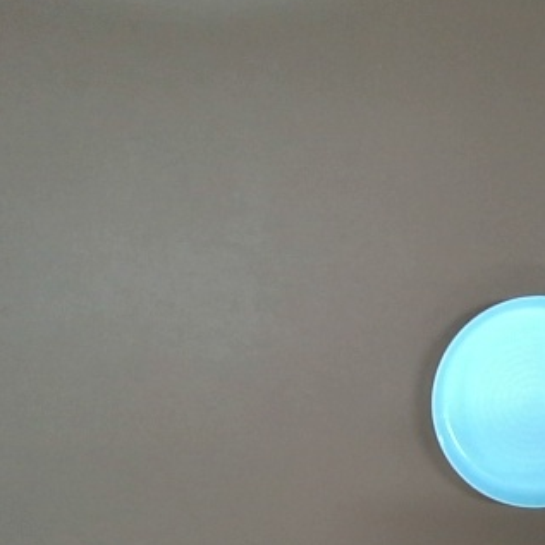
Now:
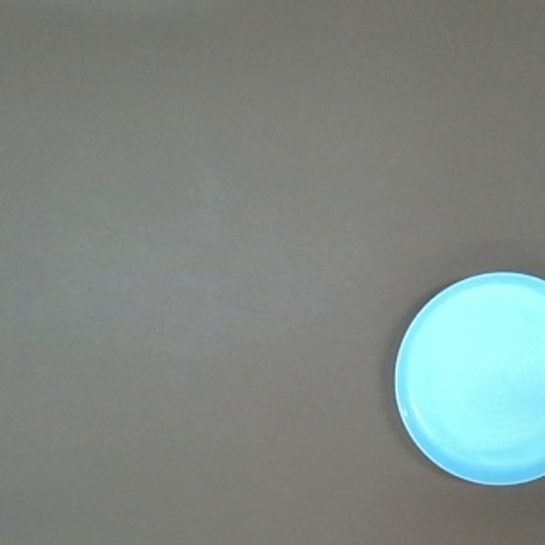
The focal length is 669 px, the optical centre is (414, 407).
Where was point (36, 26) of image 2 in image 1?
[94, 23]
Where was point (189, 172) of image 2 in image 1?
[238, 177]
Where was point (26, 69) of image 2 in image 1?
[80, 65]
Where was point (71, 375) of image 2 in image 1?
[101, 374]
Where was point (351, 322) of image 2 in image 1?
[390, 336]
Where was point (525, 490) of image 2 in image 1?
out of view
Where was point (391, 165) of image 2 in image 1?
[439, 184]
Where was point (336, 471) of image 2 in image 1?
[365, 485]
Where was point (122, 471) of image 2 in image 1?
[147, 475]
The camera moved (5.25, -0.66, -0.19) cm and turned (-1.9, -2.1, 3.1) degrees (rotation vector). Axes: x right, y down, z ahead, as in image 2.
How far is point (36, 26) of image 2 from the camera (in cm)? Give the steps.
Match in image 1: (94, 23)
Lens distortion: small
Without the rotation = (94, 23) rotated by (1.9, 2.1, -3.1) degrees = (97, 17)
Shift in x = 97 - 36 = 61 px
Pixels from centre = 97 - 414 = -317 px
Depth = (focal length * move right - pixels from centre * move ahead) / shift = (669 * 5.25 - (-317) * (-0.19)) / 61 = (3512.25 - 60.23) / 61 = 3452.02 / 61 = 56.6 cm
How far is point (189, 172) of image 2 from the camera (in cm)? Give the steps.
Match in image 1: (238, 177)
Lens distortion: small
Without the rotation = (238, 177) rotated by (1.9, 2.1, -3.1) degrees = (249, 163)
Shift in x = 249 - 189 = 60 px
Pixels from centre = 249 - 414 = -165 px
Depth = (focal length * move right - pixels from centre * move ahead) / shift = (669 * 5.25 - (-165) * (-0.19)) / 60 = (3512.25 - 31.35) / 60 = 3480.9 / 60 = 58.0 cm
